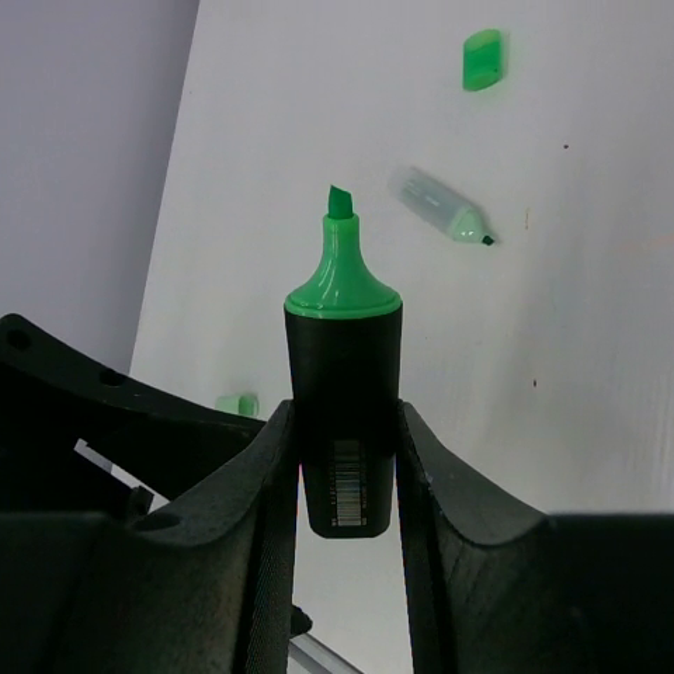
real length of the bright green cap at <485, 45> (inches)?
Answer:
~1.5 inches
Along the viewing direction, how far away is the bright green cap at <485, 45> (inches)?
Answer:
~13.9 inches
